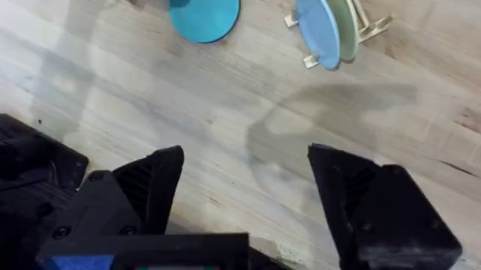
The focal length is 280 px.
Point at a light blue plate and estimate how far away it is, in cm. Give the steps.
Position in the image: (203, 18)
Opposite edges: (171, 21), (235, 21)
Size in pixels = 235 - 171 = 64 px
Physical size ≈ 10.5 cm
Distance = focal length · physical size / size in pixels = 280 · 10.5 / 64 = 45.9 cm
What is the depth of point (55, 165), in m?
0.510
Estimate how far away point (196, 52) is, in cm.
45.2
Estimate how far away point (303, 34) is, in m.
0.406
